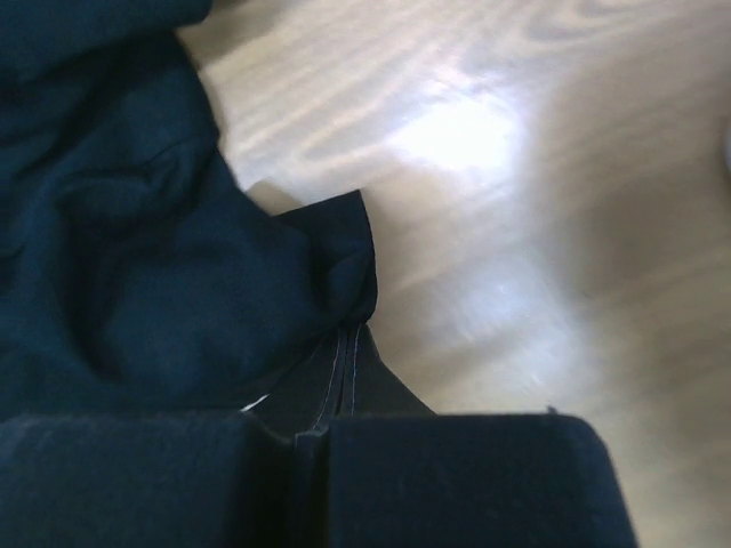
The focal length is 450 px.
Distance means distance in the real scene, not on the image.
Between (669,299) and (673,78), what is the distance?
7.1 centimetres

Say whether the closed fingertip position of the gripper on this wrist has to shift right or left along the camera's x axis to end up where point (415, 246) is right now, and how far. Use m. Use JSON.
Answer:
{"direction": "right", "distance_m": 0.022}

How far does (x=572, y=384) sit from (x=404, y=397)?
0.099 metres

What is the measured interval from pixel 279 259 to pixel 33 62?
105mm

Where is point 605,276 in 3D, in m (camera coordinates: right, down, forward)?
(0.080, 0.000, 0.151)

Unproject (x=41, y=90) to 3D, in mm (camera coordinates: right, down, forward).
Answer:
(-115, -65, 156)

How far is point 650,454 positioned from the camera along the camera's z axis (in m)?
0.160

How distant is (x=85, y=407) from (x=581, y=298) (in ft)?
0.637

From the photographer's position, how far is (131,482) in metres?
0.031

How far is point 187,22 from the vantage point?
14.0cm

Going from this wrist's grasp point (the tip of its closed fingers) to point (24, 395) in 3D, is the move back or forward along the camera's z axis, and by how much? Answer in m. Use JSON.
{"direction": "forward", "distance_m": 0.032}

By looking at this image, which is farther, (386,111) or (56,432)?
(386,111)

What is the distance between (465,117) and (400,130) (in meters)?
0.022

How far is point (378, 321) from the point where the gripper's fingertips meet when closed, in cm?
1.5

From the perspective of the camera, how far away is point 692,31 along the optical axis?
136 millimetres

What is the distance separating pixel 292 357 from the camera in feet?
0.544

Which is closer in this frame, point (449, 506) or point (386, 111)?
point (449, 506)

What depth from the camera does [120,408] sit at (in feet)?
0.590

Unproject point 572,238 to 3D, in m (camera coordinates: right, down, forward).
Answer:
(0.068, -0.013, 0.149)

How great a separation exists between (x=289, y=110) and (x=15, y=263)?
0.124 metres

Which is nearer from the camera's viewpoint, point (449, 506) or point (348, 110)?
point (449, 506)

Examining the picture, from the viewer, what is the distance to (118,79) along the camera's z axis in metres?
0.157

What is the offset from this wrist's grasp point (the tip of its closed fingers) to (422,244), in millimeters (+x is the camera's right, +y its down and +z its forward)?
(24, -30, 5)

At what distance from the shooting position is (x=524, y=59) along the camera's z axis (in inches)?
5.56

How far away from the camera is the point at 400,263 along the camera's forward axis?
15.5 cm
